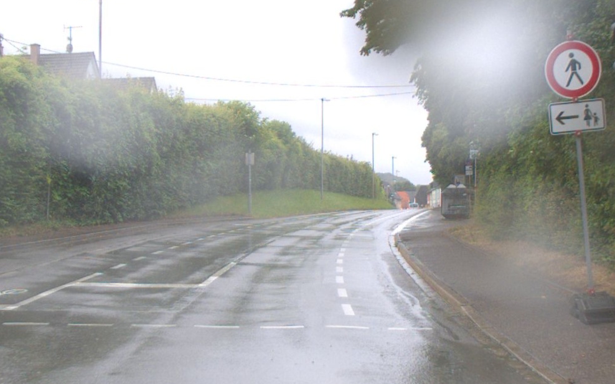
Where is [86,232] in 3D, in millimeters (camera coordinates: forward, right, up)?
(31245, -6871, -1207)

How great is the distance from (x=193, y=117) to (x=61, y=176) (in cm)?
1399

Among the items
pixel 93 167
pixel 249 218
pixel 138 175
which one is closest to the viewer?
pixel 93 167

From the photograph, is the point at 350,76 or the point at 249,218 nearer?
the point at 350,76

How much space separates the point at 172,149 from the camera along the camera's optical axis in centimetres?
4176

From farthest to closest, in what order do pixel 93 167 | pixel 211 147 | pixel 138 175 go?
pixel 211 147, pixel 138 175, pixel 93 167

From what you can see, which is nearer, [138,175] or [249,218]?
[138,175]

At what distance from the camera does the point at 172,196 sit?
4254 centimetres

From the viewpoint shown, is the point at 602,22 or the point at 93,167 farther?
the point at 93,167

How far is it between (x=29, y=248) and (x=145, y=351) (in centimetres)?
1627

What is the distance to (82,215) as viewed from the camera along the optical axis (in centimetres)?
3285

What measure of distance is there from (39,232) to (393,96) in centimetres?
1951

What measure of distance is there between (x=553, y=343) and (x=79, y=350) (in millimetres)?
23134

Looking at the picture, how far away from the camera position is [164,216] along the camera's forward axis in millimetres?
41798

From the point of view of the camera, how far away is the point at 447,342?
1094 centimetres

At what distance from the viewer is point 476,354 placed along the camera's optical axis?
11001 millimetres

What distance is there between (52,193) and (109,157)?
3731 mm

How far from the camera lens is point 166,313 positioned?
1217cm

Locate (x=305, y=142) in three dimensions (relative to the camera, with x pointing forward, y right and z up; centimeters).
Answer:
(7768, -11, 360)

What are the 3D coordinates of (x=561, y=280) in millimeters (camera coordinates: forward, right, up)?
(14588, 3662, -1215)

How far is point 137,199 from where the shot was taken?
3794 cm

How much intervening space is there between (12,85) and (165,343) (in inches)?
682

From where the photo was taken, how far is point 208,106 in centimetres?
5094
